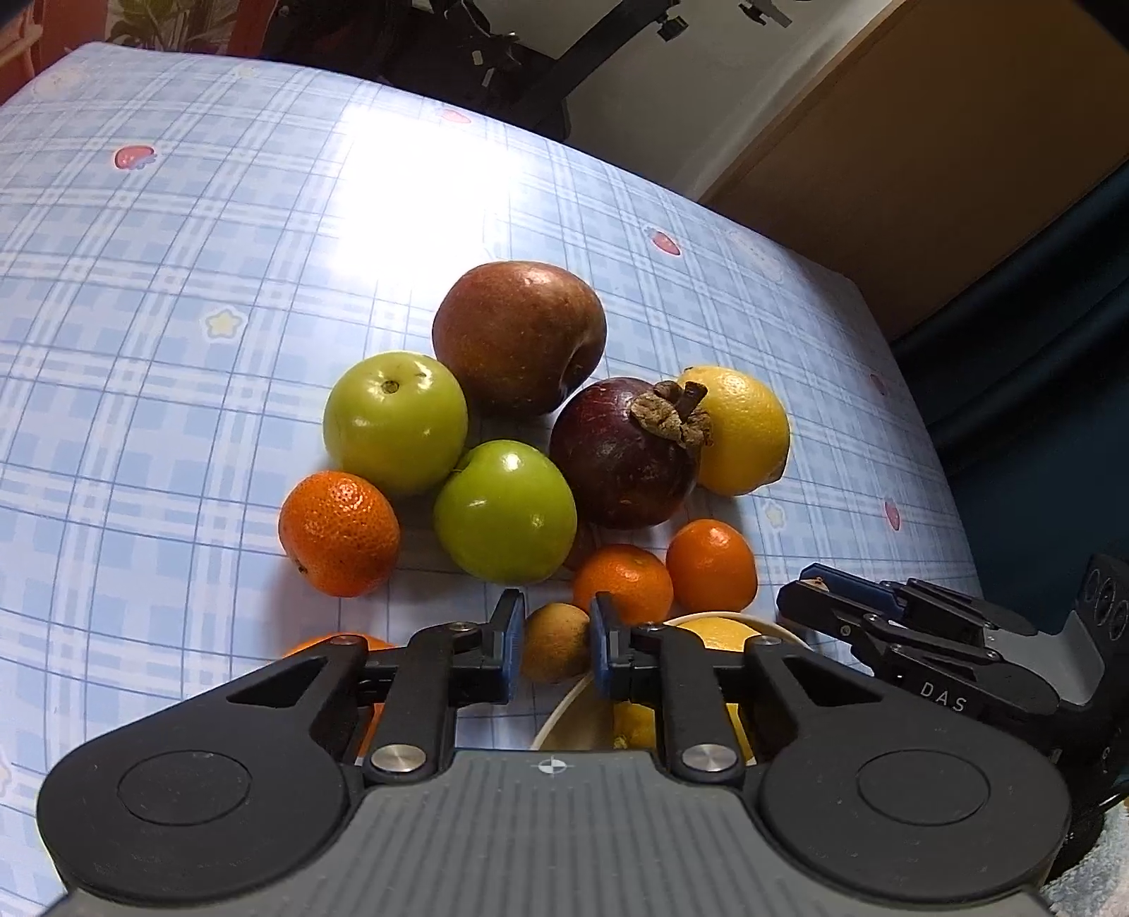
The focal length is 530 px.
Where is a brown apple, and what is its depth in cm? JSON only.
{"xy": [519, 332], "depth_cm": 16.3}
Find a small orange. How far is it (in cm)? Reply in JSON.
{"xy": [339, 527], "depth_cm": 12.5}
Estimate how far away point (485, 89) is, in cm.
68.0
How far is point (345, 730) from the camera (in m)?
0.07
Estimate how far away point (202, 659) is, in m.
0.12
